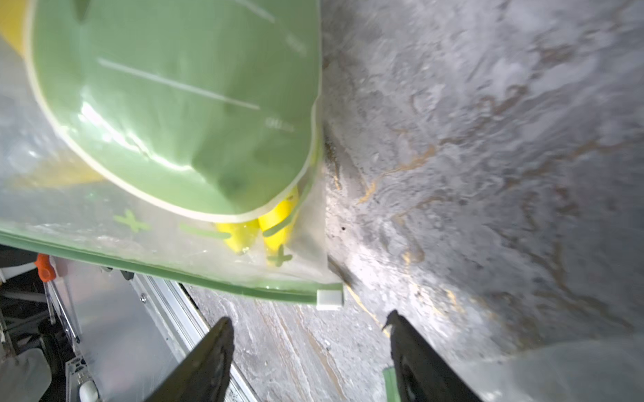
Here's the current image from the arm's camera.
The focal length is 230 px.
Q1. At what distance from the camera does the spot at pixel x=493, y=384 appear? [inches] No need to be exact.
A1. About 5 inches

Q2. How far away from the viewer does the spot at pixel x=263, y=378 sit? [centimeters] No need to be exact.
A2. About 20 centimeters

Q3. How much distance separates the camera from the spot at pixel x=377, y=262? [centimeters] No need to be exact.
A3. About 13 centimeters

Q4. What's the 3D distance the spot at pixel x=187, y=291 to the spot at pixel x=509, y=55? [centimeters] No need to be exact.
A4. About 30 centimeters

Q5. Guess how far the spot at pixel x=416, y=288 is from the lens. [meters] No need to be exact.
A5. About 0.12 meters

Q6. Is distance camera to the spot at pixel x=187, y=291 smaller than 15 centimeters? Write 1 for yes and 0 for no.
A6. 0

